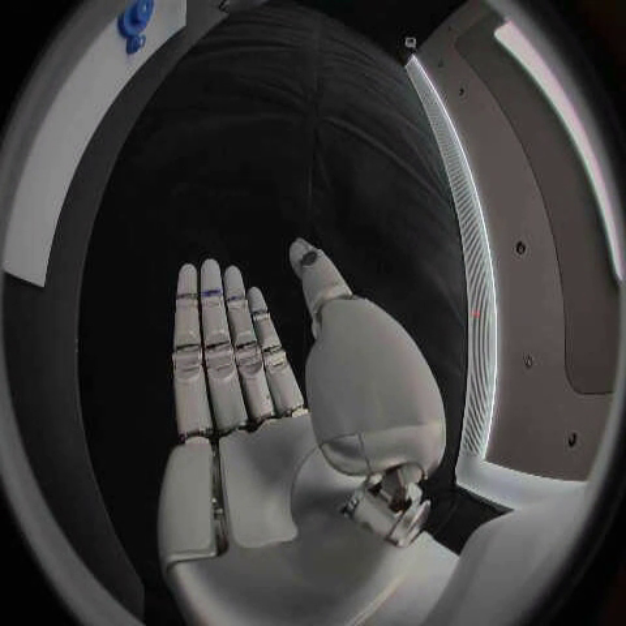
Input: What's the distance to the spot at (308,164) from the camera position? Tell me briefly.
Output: Depth: 54.6 cm.
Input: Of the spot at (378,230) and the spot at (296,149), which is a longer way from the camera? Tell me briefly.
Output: I think the spot at (378,230).
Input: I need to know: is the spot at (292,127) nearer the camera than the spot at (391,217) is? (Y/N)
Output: Y
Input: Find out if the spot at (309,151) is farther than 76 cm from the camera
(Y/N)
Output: N
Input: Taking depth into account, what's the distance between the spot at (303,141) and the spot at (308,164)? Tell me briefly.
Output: Estimated: 9.6 cm.
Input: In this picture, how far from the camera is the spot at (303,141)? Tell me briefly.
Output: 54.4 cm, roughly.
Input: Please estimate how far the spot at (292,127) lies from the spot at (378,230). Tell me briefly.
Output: I'd say 46.7 cm.
